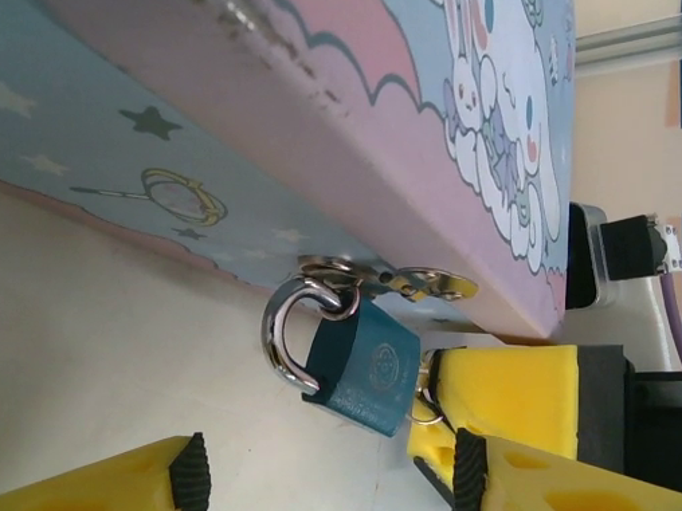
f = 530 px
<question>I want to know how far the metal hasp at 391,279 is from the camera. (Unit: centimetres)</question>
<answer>The depth is 10.4 cm.</answer>
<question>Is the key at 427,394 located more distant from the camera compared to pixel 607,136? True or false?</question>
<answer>False.</answer>
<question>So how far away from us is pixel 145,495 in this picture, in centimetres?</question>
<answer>Approximately 6.7 cm.</answer>
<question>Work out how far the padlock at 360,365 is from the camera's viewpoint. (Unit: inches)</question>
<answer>Looks like 4.3 in.</answer>
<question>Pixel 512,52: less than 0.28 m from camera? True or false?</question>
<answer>True.</answer>
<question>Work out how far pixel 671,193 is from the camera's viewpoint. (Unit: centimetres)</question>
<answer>Looks like 64.6 cm.</answer>
